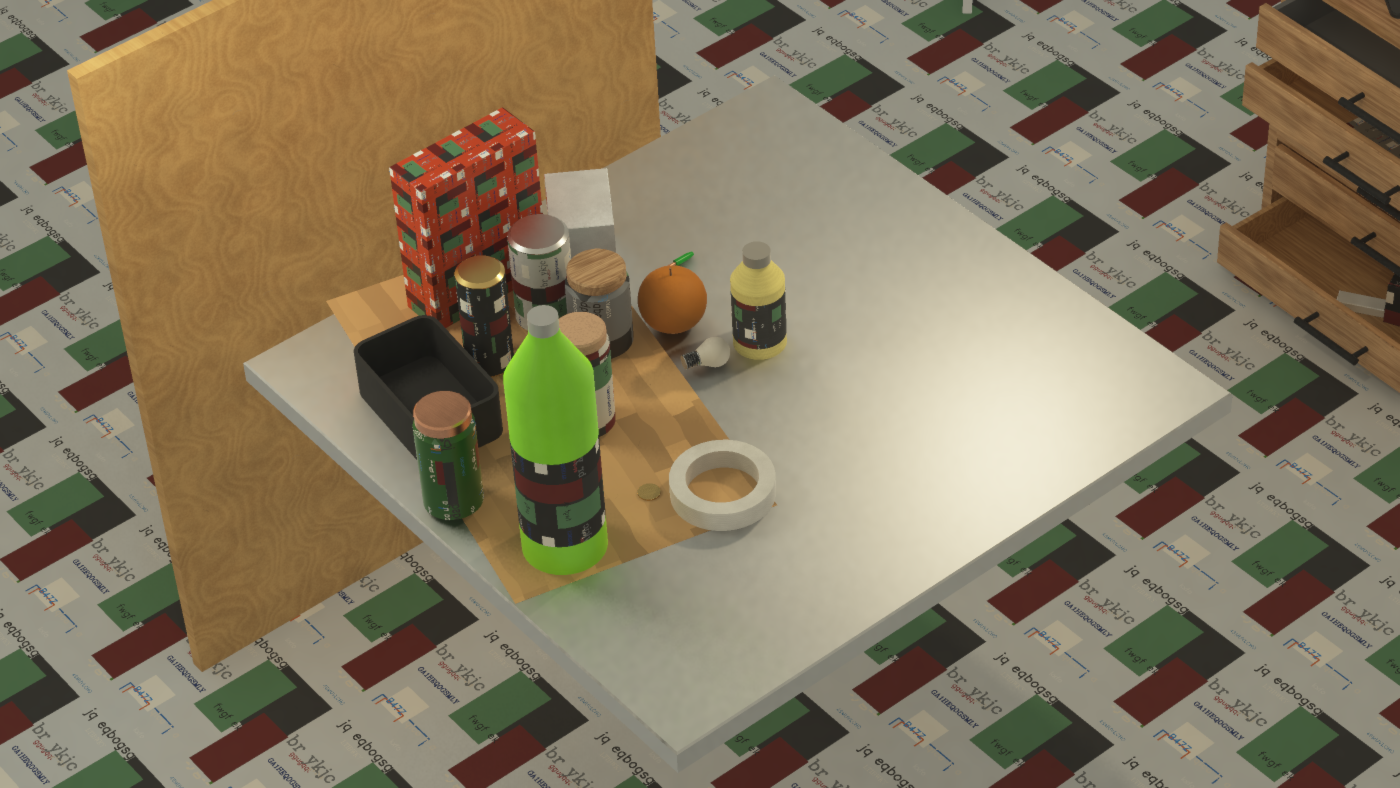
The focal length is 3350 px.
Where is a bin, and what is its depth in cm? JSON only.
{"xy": [421, 371], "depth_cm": 360.2}
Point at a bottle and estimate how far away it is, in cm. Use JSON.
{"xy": [555, 449], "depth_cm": 325.5}
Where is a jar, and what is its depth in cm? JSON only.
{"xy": [447, 455], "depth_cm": 336.8}
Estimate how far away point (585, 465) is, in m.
3.287
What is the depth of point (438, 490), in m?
3.403
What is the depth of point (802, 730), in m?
4.129
